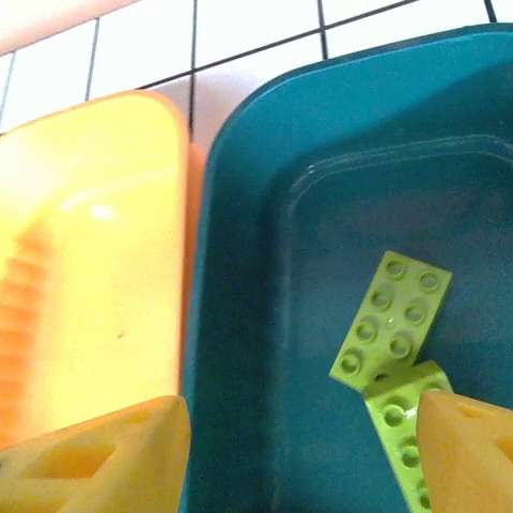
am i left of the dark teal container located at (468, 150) Yes.
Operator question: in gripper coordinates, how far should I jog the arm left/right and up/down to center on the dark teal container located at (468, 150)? Shift 8.9 cm right and 2.7 cm up.
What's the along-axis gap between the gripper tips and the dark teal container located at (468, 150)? 15.2 cm more.
